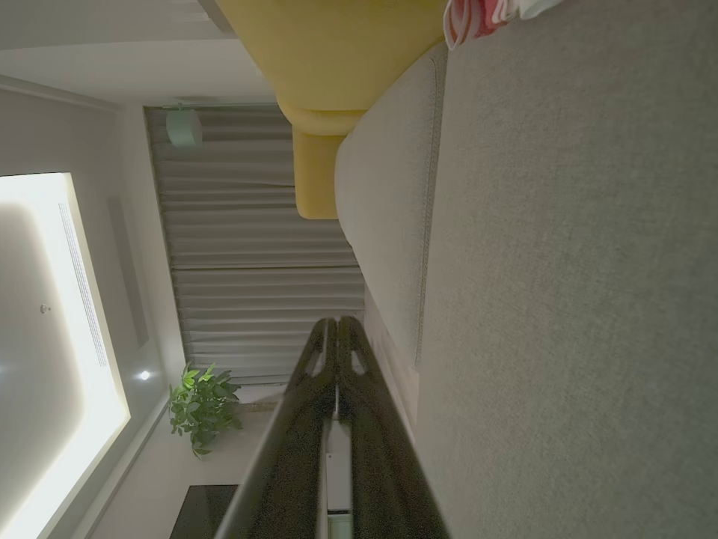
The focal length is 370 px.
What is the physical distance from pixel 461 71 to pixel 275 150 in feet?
11.38

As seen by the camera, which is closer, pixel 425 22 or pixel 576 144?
pixel 576 144

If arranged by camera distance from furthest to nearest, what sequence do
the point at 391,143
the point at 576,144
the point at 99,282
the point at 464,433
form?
the point at 99,282, the point at 391,143, the point at 464,433, the point at 576,144

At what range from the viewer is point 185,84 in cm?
243.0

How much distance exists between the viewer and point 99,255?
9.626 feet

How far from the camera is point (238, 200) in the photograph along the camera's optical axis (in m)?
3.60

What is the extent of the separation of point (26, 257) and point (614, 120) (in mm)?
3280

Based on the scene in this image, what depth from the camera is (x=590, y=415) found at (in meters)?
0.16

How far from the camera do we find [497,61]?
0.26 meters

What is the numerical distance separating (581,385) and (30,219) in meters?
3.34

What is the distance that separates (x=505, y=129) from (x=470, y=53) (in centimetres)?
10.3

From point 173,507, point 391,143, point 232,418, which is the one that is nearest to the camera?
point 391,143

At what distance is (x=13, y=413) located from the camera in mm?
2172

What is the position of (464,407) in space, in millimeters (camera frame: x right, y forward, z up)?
(83, 288, -109)

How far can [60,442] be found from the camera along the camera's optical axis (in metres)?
2.59

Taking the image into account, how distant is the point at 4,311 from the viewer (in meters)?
2.17

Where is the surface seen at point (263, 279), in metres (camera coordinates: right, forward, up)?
(-1.005, 3.834, -0.108)

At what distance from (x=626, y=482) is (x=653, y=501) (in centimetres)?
1.2

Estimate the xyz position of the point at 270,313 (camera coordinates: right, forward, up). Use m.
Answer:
(-0.965, 3.940, -0.477)

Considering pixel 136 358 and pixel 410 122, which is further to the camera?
pixel 136 358

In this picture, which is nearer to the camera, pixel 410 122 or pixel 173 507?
pixel 410 122

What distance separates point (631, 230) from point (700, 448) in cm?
8.0

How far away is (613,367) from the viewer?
0.15 meters
